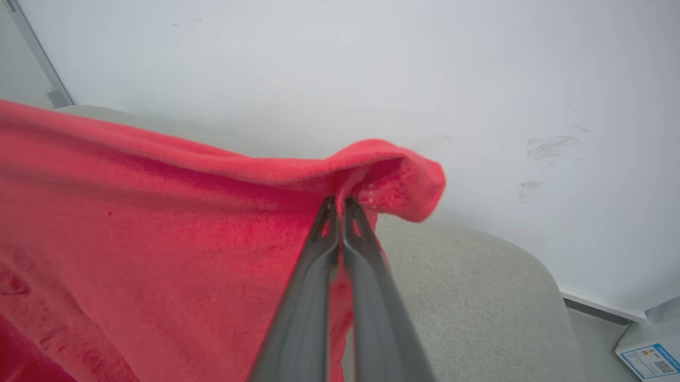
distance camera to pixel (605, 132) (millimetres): 437
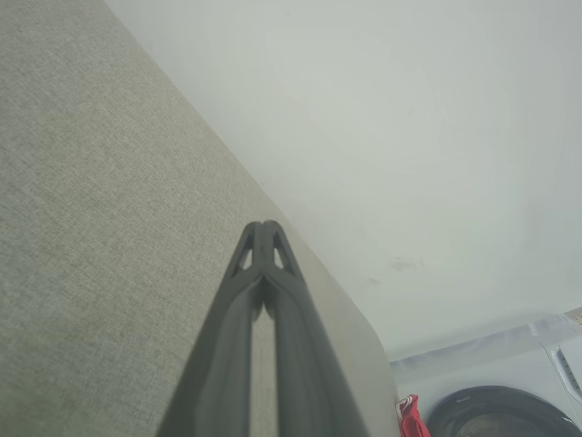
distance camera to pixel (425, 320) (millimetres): 1052
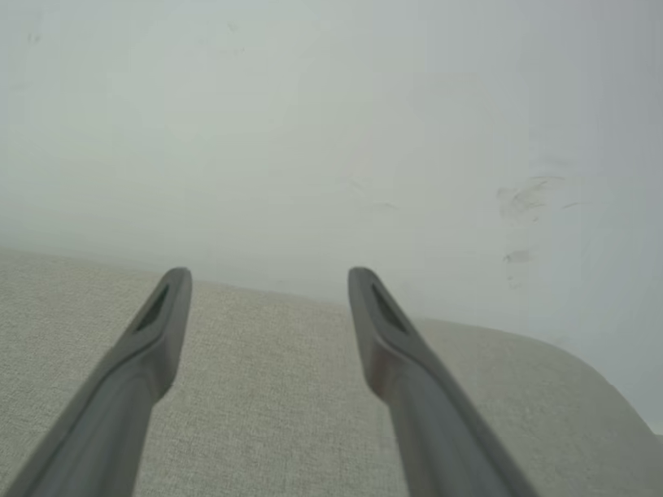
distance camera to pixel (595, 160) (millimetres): 583
